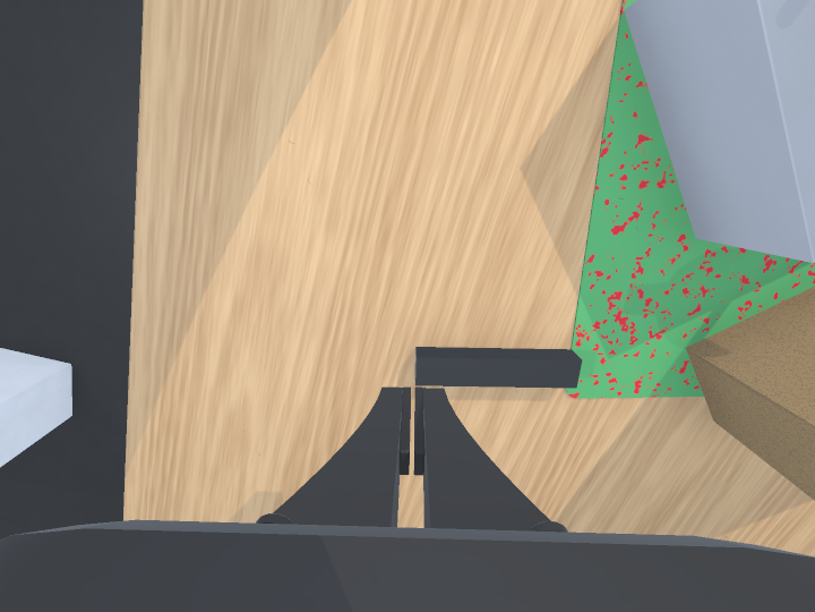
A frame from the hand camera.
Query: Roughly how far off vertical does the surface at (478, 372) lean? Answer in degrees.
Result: 90
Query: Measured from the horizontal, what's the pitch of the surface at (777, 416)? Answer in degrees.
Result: 90
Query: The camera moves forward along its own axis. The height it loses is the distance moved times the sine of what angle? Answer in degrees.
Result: 71
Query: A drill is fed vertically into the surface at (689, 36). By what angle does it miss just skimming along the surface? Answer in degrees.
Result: 0
